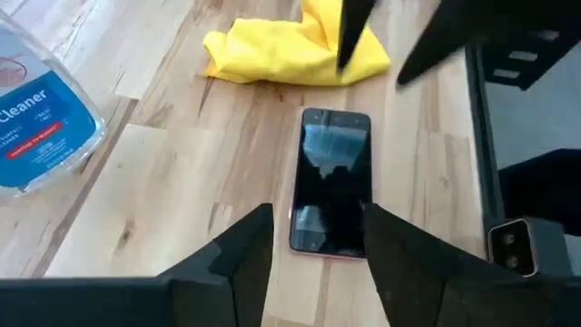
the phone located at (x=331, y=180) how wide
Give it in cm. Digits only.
7.2
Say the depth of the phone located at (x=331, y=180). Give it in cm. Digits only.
27.7
